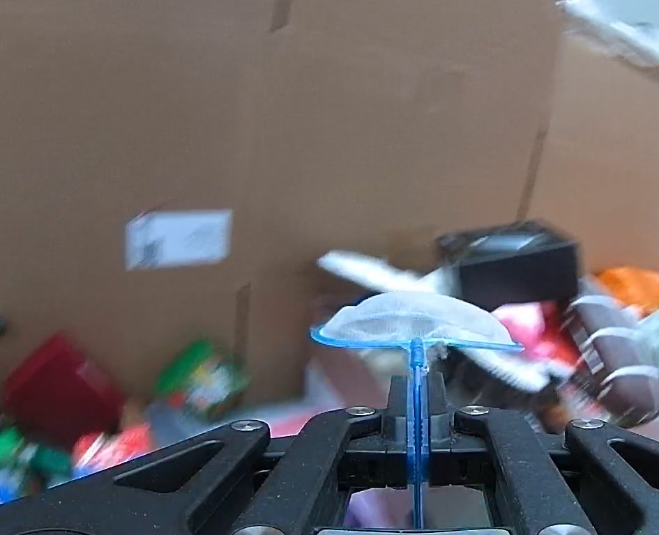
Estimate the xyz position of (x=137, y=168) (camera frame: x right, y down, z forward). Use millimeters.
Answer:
(-148, -74, 375)

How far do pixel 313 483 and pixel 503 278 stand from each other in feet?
1.070

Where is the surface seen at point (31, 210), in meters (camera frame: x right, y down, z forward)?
(-0.227, -0.041, 0.348)

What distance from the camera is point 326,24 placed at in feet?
1.293

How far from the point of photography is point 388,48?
427 millimetres

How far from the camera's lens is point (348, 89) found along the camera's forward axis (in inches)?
16.79

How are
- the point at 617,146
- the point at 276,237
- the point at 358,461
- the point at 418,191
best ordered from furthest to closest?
the point at 617,146 → the point at 418,191 → the point at 276,237 → the point at 358,461

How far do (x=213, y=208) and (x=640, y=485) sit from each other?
15.21 inches

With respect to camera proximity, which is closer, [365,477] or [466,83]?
[365,477]

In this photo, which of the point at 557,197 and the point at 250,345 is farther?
the point at 557,197

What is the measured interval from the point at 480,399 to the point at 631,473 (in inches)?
11.40

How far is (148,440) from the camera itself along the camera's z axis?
14.66 inches

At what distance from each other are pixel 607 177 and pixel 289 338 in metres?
0.480

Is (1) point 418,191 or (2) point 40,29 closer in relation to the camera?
(2) point 40,29

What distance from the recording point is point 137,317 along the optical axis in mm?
418

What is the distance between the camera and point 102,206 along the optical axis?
1.224 ft

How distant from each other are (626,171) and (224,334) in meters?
0.587

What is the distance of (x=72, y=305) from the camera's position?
1.271ft

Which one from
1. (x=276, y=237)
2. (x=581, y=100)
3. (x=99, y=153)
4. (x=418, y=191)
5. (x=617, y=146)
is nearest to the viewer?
(x=99, y=153)

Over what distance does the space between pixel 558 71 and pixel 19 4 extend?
1.802 ft

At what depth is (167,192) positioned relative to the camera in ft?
1.291

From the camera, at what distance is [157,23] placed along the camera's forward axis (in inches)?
13.35

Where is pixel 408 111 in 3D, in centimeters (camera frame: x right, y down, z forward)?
(7.0, -14.4, 46.2)
